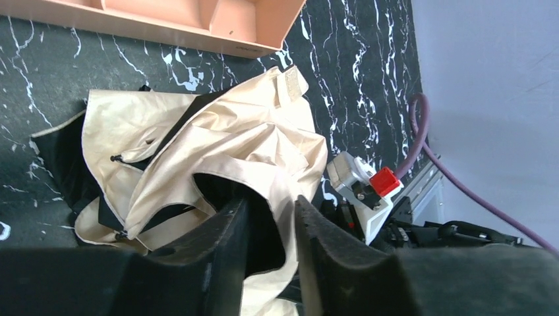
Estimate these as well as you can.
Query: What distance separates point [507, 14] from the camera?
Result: It's roughly 20 in from the lens.
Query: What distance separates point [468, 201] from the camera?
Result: It's roughly 28 in from the lens.
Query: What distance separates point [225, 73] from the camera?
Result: It's roughly 12 in from the lens.
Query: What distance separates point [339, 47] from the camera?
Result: It's roughly 17 in from the lens.
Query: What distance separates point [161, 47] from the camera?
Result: It's roughly 10 in from the lens.
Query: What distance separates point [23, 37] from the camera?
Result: It's roughly 8 in from the lens.
